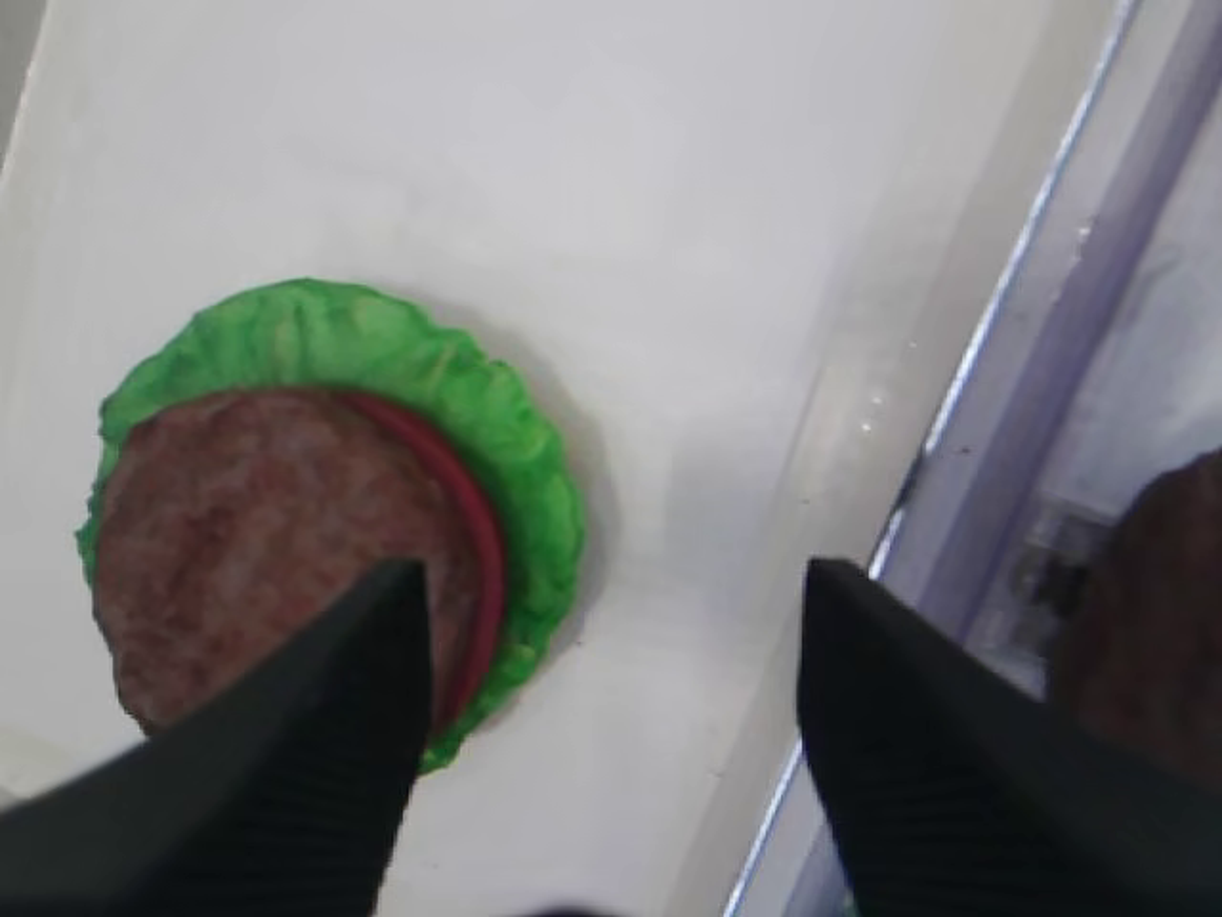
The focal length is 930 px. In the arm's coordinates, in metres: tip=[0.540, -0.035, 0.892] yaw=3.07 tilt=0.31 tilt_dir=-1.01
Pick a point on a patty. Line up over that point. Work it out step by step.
Patty: pixel (252, 501)
Going straight down, the gripper lands at: (691, 476)
Gap right in the picture ~ -0.084 m
Gap up in the picture ~ 0.002 m
Picture right, in the arm's axes = (cos(yaw), sin(yaw)) = (cos(3.07), sin(3.07)) = (-0.997, 0.072)
Picture up, in the arm's axes = (-sin(yaw), cos(yaw)) = (-0.072, -0.997)
Move = gap right * picture right + gap up * picture up = -0.084 * (-0.997, 0.072) + 0.002 * (-0.072, -0.997) = (0.084, -0.008) m
Target = tip + move = (0.540, -0.035) + (0.084, -0.008) = (0.624, -0.043) m
Distance to move = sqrt(0.084**2 + (-0.008)**2) = 0.084 m
Lined up before the move (within 0.02 m)? 0.084 >= 0.02, so no
